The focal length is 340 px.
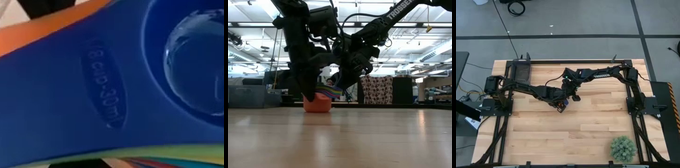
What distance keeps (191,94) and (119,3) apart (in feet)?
0.106

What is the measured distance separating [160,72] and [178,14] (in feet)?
0.073

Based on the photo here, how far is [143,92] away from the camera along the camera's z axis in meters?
0.084

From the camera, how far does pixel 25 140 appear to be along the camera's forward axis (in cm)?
8.6

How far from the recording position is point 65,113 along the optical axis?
85 millimetres

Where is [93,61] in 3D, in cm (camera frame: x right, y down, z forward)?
(-0.5, -0.6, 8.8)

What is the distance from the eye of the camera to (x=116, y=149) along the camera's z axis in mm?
82

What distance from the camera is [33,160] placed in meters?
0.086

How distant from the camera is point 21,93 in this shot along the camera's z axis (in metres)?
0.090

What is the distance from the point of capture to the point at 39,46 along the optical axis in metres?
0.093

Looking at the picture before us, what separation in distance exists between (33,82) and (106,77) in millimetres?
20

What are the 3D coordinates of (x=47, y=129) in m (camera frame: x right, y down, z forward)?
(-0.017, 0.012, 0.085)

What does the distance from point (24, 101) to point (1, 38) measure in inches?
1.14

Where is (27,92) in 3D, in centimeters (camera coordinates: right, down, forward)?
(-2.3, 0.2, 9.0)

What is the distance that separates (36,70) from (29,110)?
0.037 ft

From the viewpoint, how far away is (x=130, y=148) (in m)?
0.082

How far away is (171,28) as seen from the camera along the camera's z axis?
10.3 cm
